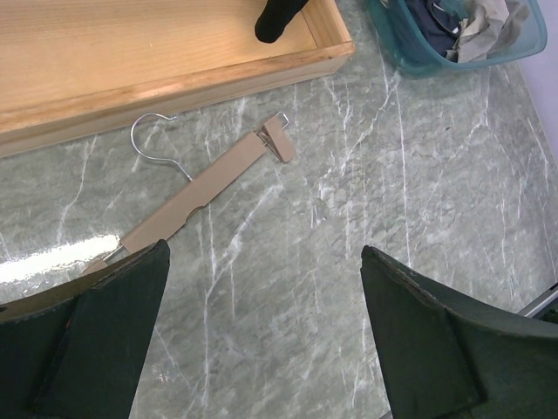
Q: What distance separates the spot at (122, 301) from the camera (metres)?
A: The camera is 0.106 m from the spot at (122, 301).
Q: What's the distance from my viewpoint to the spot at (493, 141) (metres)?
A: 0.620 m.
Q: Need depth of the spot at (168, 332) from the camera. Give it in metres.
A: That's 0.336 m.
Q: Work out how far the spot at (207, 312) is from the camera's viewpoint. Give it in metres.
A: The spot at (207, 312) sits about 0.354 m away.
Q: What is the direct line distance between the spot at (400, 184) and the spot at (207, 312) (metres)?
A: Roughly 0.328 m.
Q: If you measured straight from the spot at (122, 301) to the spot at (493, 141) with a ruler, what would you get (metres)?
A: About 0.696 m, straight-line.
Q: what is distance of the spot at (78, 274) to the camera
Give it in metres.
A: 0.312 m or so.
